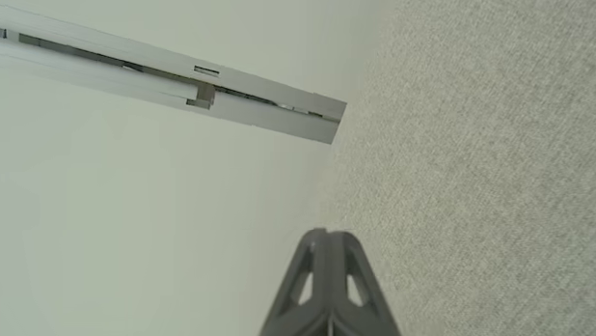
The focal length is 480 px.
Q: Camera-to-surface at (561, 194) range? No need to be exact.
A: Approximately 7 inches.
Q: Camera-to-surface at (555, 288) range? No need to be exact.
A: Approximately 7 inches.
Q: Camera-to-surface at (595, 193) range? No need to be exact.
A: Approximately 6 inches.
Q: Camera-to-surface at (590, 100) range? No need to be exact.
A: Approximately 7 inches.
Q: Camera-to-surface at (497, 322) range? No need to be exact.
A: Approximately 7 inches.
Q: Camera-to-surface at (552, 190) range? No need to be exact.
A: Approximately 7 inches.
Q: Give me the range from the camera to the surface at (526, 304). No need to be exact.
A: About 7 inches from the camera.
